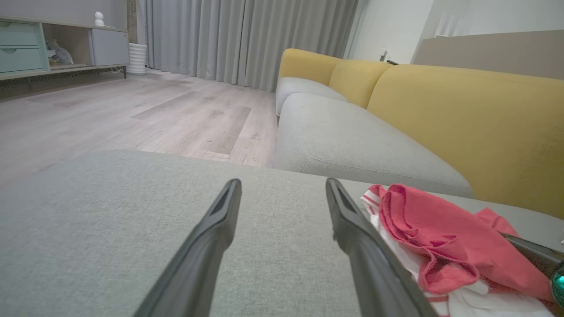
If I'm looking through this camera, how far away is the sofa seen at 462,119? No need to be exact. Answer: 0.8 m
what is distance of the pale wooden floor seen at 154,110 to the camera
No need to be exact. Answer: 1.6 m
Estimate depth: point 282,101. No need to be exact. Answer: 1.8 m
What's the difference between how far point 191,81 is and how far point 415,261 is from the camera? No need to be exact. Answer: 2.8 m
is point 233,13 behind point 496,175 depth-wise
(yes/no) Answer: yes
